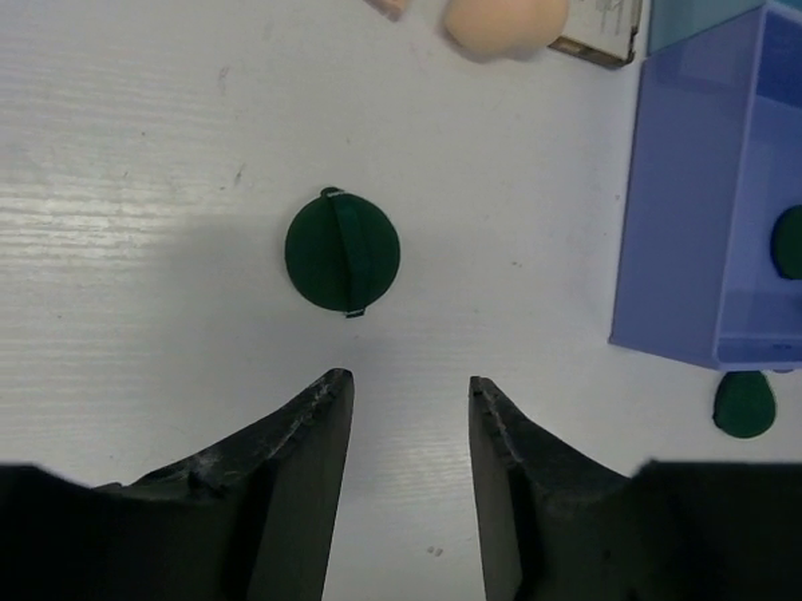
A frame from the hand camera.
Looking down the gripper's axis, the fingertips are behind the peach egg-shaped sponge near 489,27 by 16.7cm.
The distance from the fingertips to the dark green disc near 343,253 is 10.0cm.
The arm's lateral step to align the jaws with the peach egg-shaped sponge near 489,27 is 3.2cm to the right.
